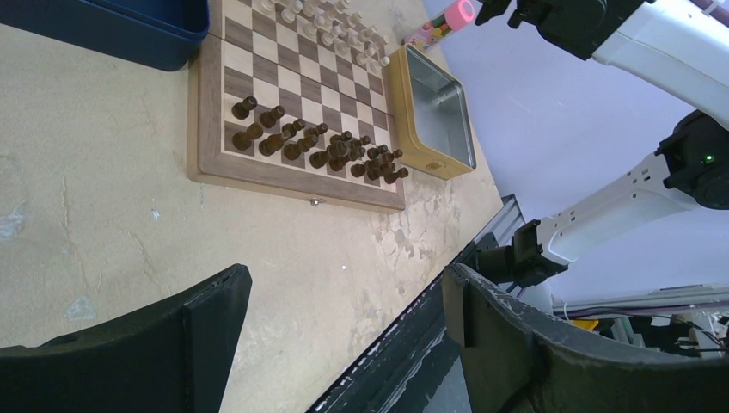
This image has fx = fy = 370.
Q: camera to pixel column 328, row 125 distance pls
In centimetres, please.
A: 44.8 centimeters.
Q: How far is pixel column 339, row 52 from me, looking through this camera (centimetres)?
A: 50.0 centimeters.
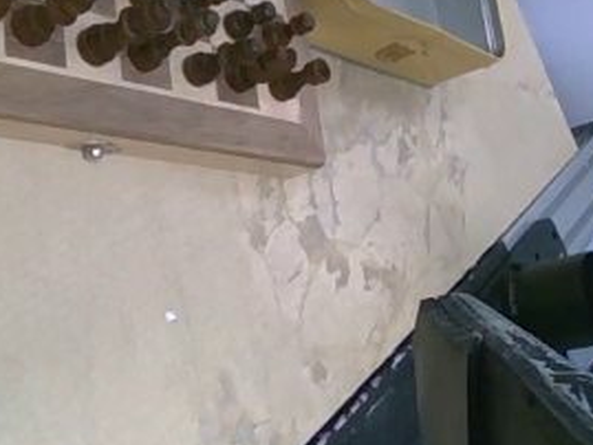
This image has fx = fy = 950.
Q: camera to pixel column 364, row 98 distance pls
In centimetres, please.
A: 61.9 centimeters.
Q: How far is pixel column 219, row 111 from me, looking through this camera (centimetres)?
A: 46.8 centimeters.
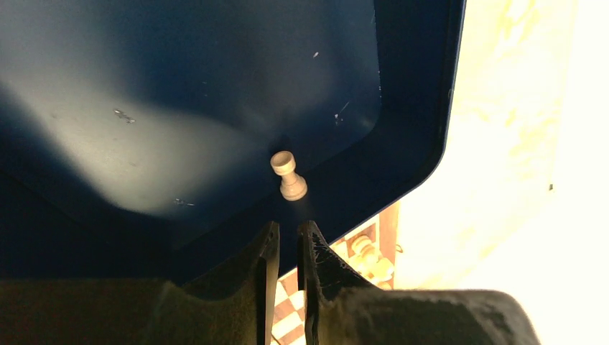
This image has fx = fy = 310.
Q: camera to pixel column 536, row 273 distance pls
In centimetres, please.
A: 61.8 centimeters.
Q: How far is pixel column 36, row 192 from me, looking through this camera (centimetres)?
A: 13.1 centimeters.
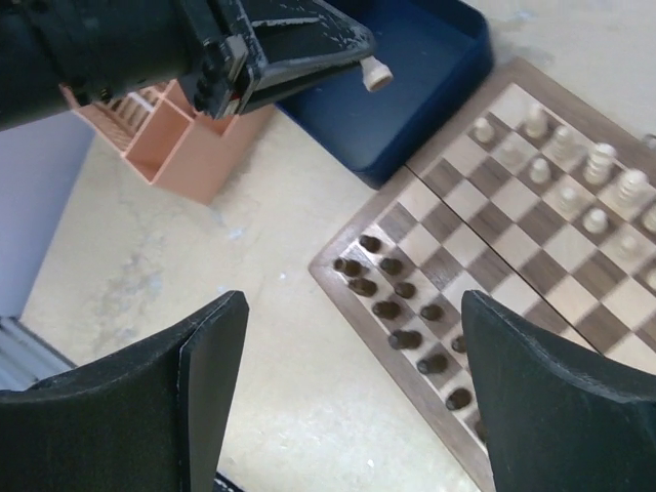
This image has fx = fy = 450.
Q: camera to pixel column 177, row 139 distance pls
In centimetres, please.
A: 53.7 centimeters.
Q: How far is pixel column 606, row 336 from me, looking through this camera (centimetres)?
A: 32.7 centimeters.
